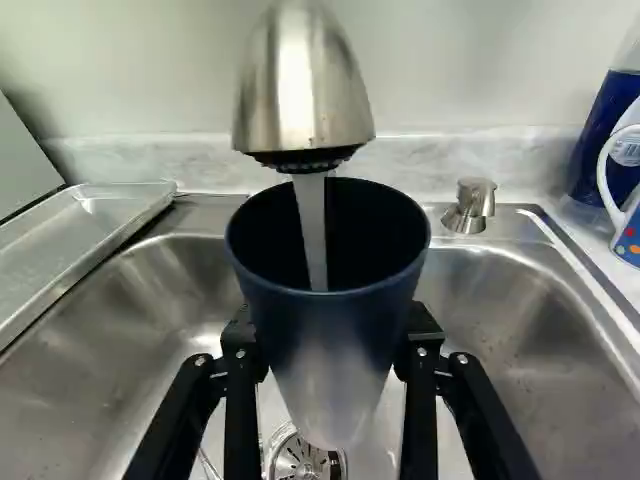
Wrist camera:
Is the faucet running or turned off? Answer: The faucet is running, with a stream of water coming out.
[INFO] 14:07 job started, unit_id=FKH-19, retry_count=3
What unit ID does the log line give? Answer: The unit ID in the log is FKH-19.
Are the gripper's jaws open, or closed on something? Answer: Closed around a cup
In this image, which is closer: the shallow tray near (75, 234) or the point at (61, 401)? Return JSON. Answer: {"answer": "point at (61, 401)"}
Are the camera and the sink near (129, 331) separated by more than 200mm? Return JSON. Answer: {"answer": true}
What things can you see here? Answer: Faucet, cup, sink, tray, mug, blue bottle, gripper
